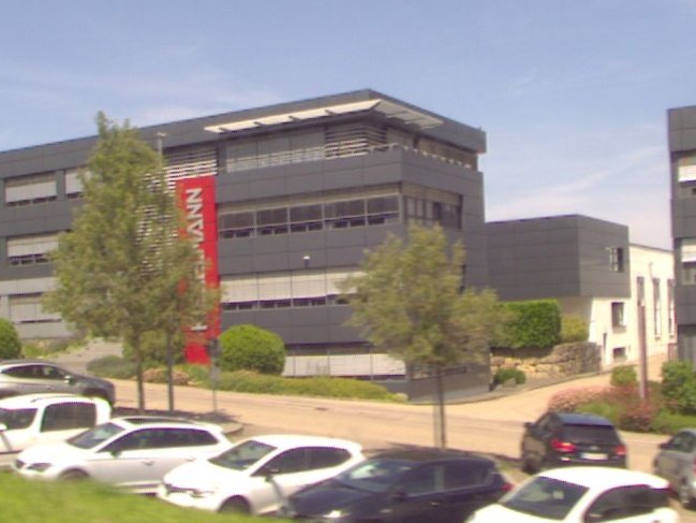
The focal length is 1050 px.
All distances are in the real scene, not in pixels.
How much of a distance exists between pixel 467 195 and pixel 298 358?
12.0 metres

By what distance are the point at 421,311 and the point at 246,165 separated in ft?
105

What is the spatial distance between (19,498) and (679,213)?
1355 inches

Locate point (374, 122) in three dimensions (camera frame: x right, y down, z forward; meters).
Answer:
(1.32, -6.69, 53.85)

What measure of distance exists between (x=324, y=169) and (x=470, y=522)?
35.3 m

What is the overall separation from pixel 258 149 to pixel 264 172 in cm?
489

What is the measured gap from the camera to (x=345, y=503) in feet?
52.6

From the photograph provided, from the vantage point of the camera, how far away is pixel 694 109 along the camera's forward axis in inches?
1632

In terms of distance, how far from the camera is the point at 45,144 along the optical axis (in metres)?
62.7

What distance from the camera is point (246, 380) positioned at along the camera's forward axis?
43135 mm

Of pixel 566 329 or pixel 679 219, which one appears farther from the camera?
pixel 566 329

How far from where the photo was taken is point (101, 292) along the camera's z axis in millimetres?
29705

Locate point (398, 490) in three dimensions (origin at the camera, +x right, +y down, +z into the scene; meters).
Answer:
(0.77, 3.43, 16.26)

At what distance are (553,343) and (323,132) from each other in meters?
20.7

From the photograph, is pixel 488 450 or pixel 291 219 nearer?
pixel 488 450

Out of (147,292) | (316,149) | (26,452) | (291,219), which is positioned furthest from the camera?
(316,149)

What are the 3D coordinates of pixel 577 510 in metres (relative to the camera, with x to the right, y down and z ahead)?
(3.28, 3.44, 14.99)

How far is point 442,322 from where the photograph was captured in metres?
26.0

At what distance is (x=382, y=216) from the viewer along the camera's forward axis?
48.4 meters

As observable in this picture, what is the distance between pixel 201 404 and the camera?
38.0m

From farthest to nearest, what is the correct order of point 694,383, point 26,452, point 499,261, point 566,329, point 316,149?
1. point 499,261
2. point 566,329
3. point 316,149
4. point 694,383
5. point 26,452

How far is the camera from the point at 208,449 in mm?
20468
